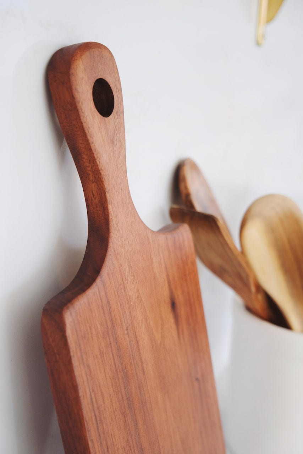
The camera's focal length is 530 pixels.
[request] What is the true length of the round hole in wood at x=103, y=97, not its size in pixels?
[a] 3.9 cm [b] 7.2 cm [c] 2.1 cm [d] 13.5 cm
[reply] [c]
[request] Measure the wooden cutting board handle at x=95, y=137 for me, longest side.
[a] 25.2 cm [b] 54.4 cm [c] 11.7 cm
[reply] [c]
